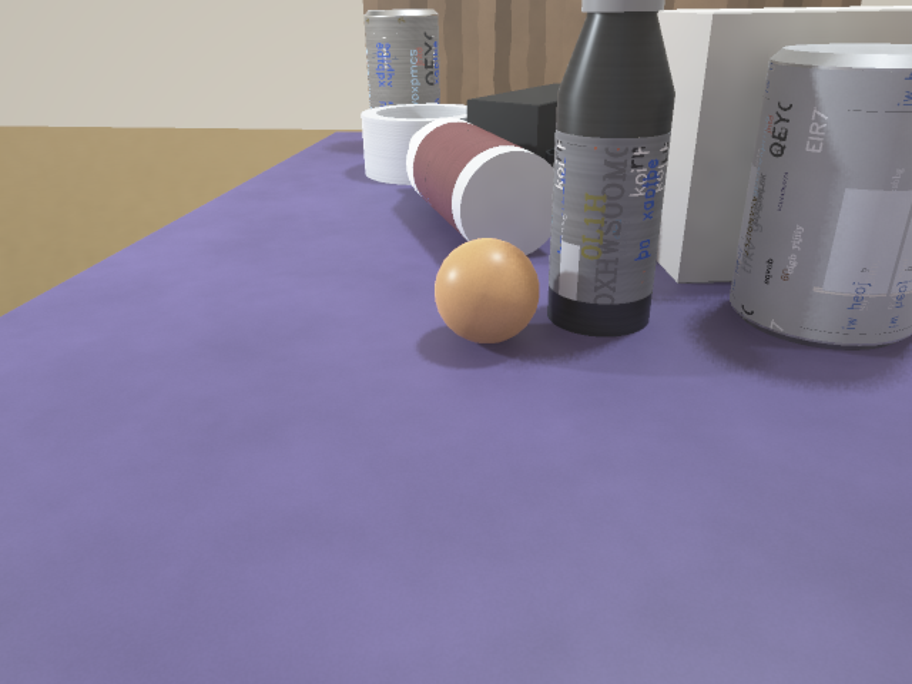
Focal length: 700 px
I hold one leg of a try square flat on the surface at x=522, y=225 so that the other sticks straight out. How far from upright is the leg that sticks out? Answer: ~90 degrees
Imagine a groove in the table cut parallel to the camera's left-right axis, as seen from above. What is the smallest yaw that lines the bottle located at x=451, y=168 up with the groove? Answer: ~73 degrees
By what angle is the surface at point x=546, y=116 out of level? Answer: ~90 degrees
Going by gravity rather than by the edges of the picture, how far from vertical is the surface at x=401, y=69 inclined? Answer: ~0 degrees
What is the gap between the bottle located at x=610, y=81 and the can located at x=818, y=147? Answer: ~3.7 centimeters
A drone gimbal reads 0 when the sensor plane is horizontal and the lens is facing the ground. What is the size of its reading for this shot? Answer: ~64 degrees
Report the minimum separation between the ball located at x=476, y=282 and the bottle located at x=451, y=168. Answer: ~7.1 centimeters
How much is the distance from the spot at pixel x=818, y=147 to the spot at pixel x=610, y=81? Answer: ~7.9 centimeters
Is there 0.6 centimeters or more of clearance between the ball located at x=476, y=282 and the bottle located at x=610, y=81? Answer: Yes
